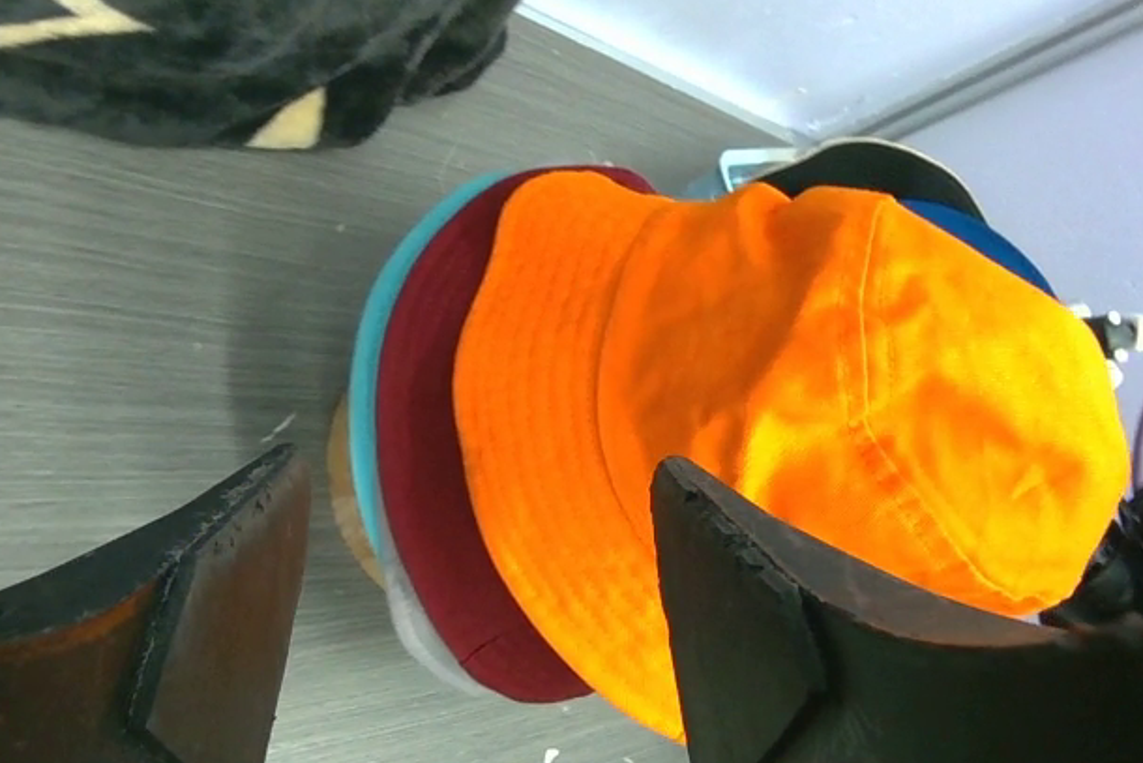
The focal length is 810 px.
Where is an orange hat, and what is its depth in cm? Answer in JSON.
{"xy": [767, 334], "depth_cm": 23.0}
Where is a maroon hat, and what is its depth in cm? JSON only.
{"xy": [508, 658], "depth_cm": 31.7}
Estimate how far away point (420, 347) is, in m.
0.30
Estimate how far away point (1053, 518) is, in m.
0.22
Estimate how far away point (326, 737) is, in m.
0.38
